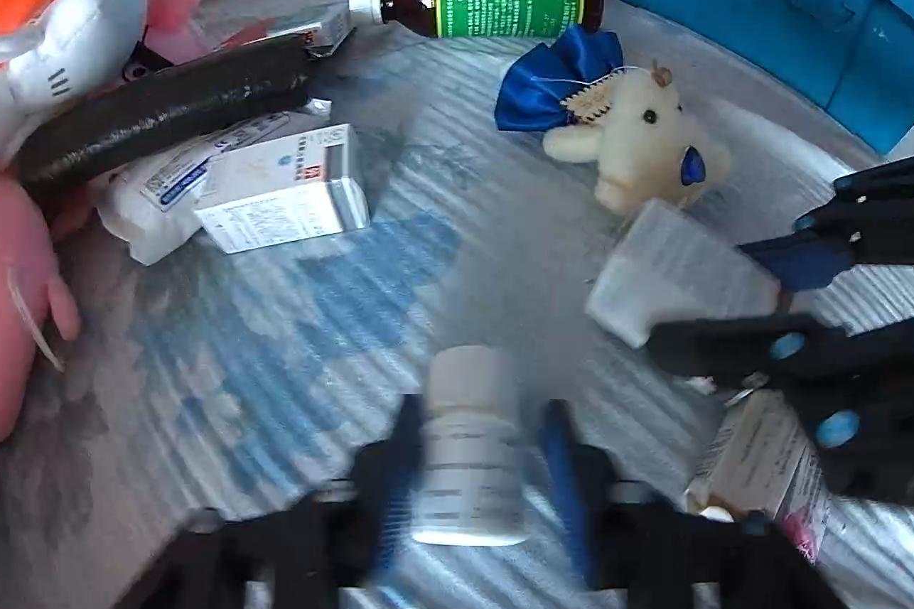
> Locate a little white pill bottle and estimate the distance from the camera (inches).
(473, 444), 4.0 inches
